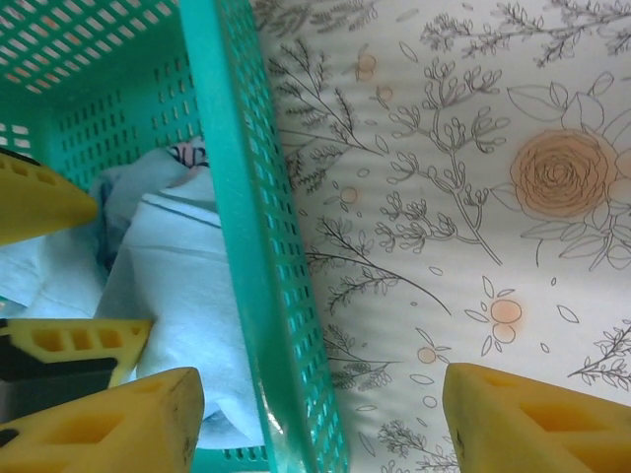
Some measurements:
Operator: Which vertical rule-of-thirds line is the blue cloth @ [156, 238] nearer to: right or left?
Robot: left
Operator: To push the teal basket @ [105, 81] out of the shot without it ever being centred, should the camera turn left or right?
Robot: right
